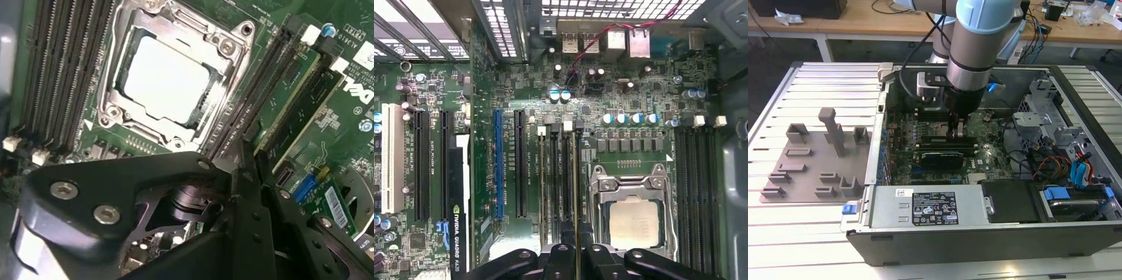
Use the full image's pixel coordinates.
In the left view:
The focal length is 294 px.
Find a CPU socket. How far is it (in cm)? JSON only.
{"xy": [165, 76], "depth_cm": 17.2}
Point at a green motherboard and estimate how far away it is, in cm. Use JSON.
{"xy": [338, 137], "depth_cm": 18.8}
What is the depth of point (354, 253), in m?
0.11
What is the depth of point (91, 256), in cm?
7.0
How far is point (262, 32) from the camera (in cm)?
16.1
